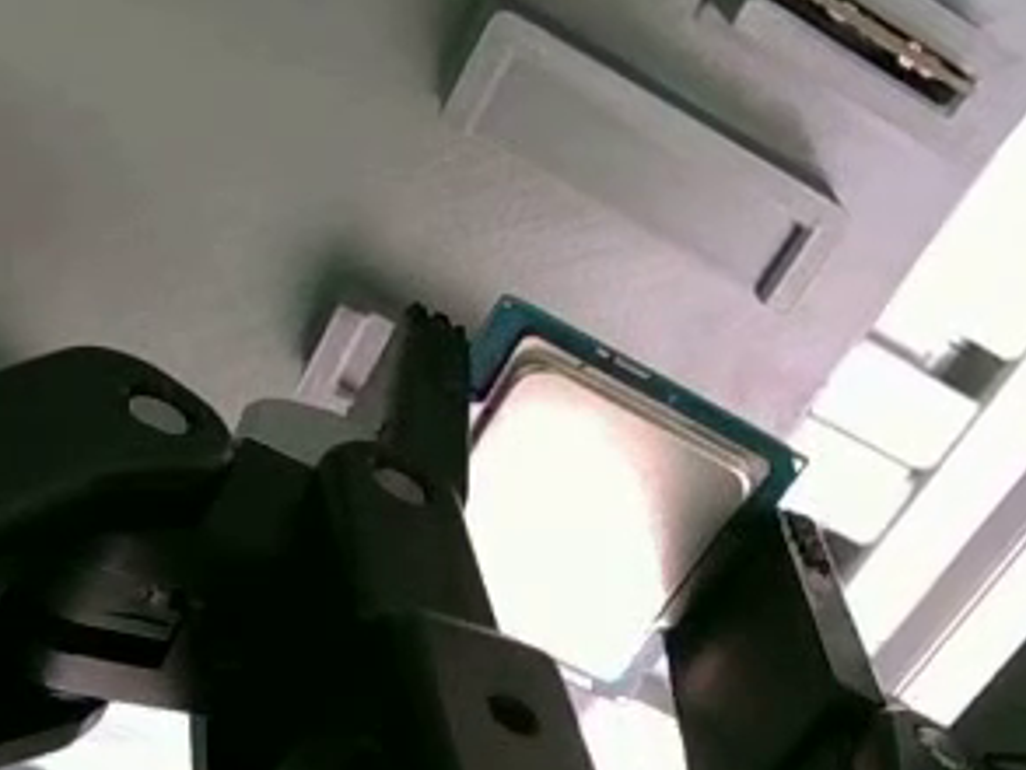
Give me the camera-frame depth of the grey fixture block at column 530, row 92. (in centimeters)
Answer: 18.9 centimeters
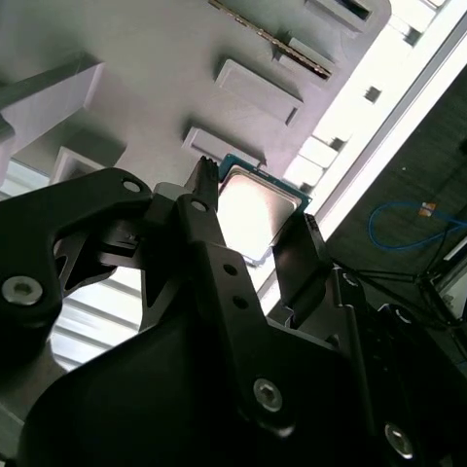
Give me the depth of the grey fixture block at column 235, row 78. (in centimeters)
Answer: 23.8 centimeters
